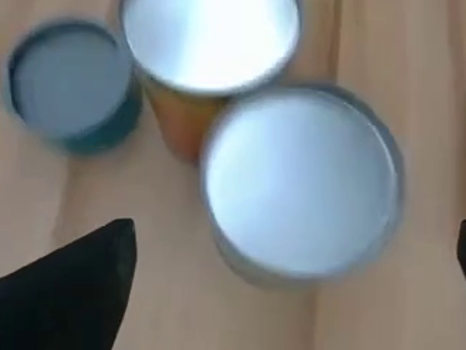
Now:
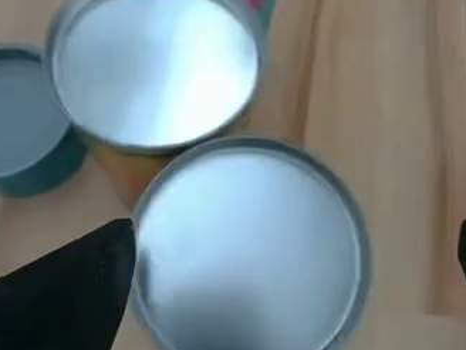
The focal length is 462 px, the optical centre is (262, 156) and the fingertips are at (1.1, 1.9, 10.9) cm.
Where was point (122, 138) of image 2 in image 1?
[187, 84]
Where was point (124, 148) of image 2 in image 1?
[188, 93]
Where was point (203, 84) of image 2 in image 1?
[252, 38]
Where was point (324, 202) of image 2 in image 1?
[364, 137]
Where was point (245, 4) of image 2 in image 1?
out of view
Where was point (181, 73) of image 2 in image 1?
[232, 29]
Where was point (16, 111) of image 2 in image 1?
[80, 77]
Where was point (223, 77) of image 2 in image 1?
[267, 32]
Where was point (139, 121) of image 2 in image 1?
[200, 71]
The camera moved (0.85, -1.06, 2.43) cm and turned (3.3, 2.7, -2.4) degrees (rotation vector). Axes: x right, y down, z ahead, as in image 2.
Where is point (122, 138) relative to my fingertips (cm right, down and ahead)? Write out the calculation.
Match in image 1: (187, 84)
Lens distortion: small
Corrected for the turn = (187, 84) rotated by (-3.3, -2.7, 2.4) degrees = (168, 107)
Parallax in x = 168 - 122 = 46 px
Pixels from centre = 168 - 262 = -94 px
Depth = (focal length × move right - pixels from centre × move ahead) / parallax = (462 × 0.85 - (-94) × 2.43) / 46 = (392.7 - (-228.42)) / 46 = 621.12 / 46 = 13.5 cm
Right of the camera = (x - centre x) × depth / focal length = (122 - 262) × 13.5 / 462 = -4.1 cm
Down from the camera = (y - centre y) × depth / focal length = (138 - 156) × 13.5 / 462 = -0.5 cm
Offset = (right, down, depth) - fingertips = (-4.1, -0.5, 13.5) - (1.1, 1.9, 10.9) = (-5.2, -2.4, 2.6) cm
Between the fingers? no
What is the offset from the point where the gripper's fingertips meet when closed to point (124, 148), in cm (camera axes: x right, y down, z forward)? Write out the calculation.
Match in image 1: (188, 93)
Lens distortion: small
Corrected for the turn = (188, 93) rotated by (-3.3, -2.7, 2.4) degrees = (168, 116)
Parallax in x = 168 - 124 = 44 px
Pixels from centre = 168 - 262 = -94 px
Depth = (focal length × move right - pixels from centre × move ahead) / parallax = (462 × 0.85 - (-94) × 2.43) / 44 = (392.7 - (-228.42)) / 44 = 621.12 / 44 = 14.1 cm
Right of the camera = (x - centre x) × depth / focal length = (124 - 262) × 14.1 / 462 = -4.2 cm
Down from the camera = (y - centre y) × depth / focal length = (148 - 156) × 14.1 / 462 = -0.2 cm
Offset = (right, down, depth) - fingertips = (-4.2, -0.2, 14.1) - (1.1, 1.9, 10.9) = (-5.3, -2.1, 3.2) cm
Between the fingers? no
